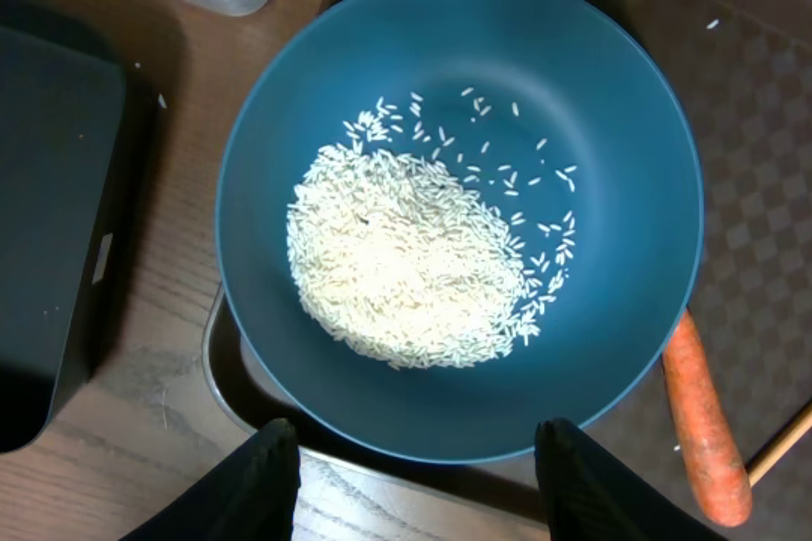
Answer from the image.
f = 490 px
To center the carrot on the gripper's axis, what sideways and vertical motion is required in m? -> Right by 0.152 metres / down by 0.123 metres.
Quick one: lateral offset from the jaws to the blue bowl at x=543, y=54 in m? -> Right by 0.056 metres.
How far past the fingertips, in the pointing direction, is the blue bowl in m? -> About 0.164 metres.
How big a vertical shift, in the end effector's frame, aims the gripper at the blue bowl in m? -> Up by 0.064 metres.
